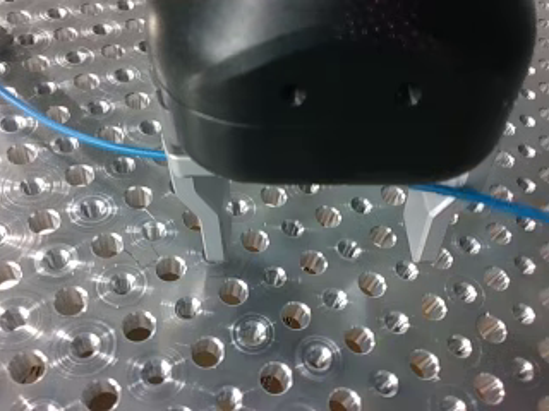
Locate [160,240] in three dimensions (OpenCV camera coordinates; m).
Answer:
(-0.035, 0.011, 0.162)

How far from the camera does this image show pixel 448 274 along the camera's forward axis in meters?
0.173

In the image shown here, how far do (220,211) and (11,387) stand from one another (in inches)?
2.67

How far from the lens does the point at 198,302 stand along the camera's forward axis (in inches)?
5.98

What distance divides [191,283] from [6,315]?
5.0 cm

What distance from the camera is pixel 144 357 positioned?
5.51 inches

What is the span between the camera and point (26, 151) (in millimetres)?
174

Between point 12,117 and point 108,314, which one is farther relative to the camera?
point 12,117

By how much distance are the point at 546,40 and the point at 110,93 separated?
0.223m

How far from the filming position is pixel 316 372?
5.72 inches

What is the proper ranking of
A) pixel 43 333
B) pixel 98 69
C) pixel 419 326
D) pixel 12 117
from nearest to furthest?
pixel 43 333, pixel 419 326, pixel 12 117, pixel 98 69

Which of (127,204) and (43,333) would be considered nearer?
(43,333)

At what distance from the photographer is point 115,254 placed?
157mm

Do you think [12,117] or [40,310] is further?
[12,117]

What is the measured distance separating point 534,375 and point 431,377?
3.4cm

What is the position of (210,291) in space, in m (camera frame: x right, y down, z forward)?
(-0.019, 0.026, 0.154)

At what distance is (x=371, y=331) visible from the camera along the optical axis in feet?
0.511

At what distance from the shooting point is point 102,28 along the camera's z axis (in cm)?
21.6

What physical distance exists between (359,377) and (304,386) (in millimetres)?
16

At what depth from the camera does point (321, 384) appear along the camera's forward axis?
0.143m

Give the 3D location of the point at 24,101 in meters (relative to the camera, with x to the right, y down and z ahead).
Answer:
(-0.087, -0.036, 0.185)

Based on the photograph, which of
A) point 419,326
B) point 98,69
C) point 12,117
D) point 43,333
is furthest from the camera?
point 98,69

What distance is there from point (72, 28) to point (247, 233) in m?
0.115
